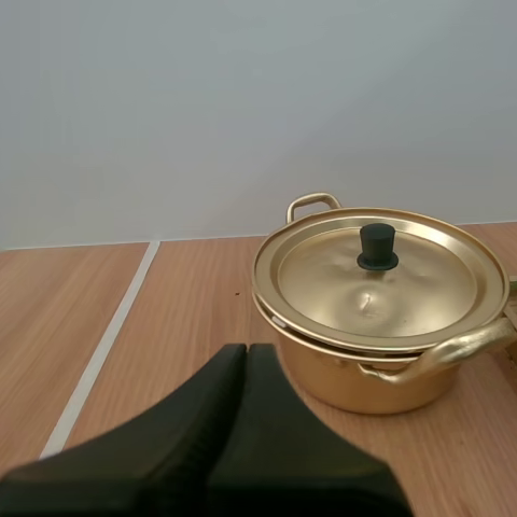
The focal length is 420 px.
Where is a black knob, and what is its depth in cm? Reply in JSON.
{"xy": [378, 257], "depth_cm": 27.7}
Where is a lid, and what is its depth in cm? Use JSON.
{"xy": [366, 280], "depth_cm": 27.2}
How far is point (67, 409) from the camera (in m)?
0.290
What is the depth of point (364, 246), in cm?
28.0
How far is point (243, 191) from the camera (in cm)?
47.5
